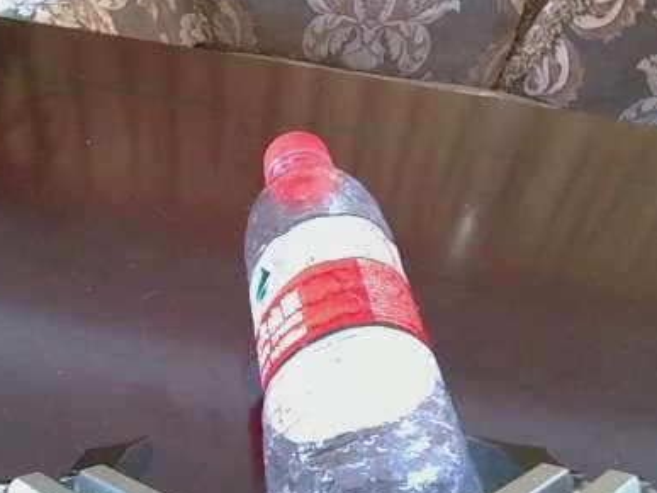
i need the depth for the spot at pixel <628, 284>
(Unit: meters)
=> 0.340 m
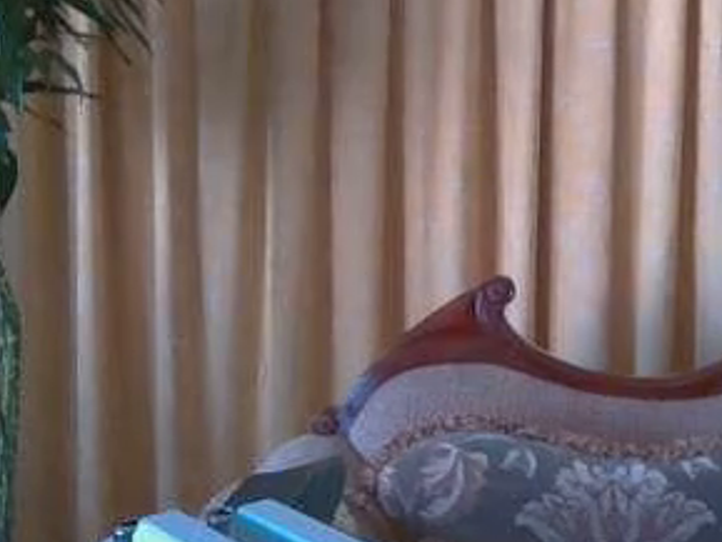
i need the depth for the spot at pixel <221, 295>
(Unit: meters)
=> 2.513 m
